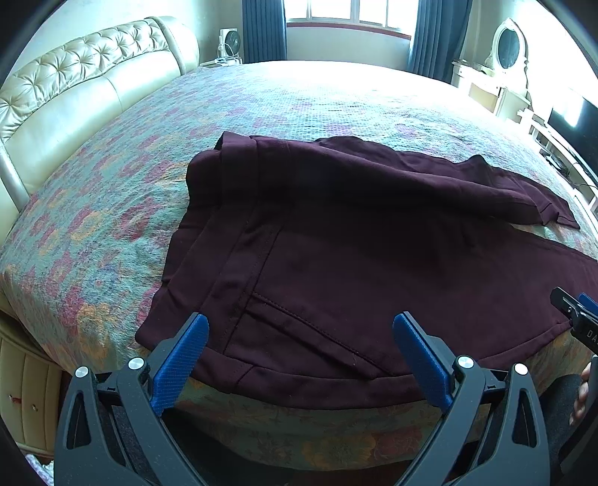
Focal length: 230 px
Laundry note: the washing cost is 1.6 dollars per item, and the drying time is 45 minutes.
**Nearer to camera: the spot at pixel (x=374, y=239), or the surface at (x=340, y=319)?**
surface at (x=340, y=319)

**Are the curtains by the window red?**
No, the curtains are blue.

**Distance from camera: which is greater, the surface at (x=336, y=231) or the surface at (x=348, y=75)?**
surface at (x=348, y=75)

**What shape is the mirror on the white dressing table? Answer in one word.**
Oval

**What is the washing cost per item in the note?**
1.6 dollars per item

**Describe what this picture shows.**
A dark maroon garment is spread on a bed with a floral cover in a bright bedroom, with gripper jaws with blue pads in the foreground.

**how far between the spot at pixel (x=374, y=239) and the surface at (x=347, y=340)
Use mm. Leave out the unit.**
115

**Which sits closer to the camera, the bed at pixel (x=299, y=101) or the surface at (x=141, y=309), in this frame?**
surface at (x=141, y=309)

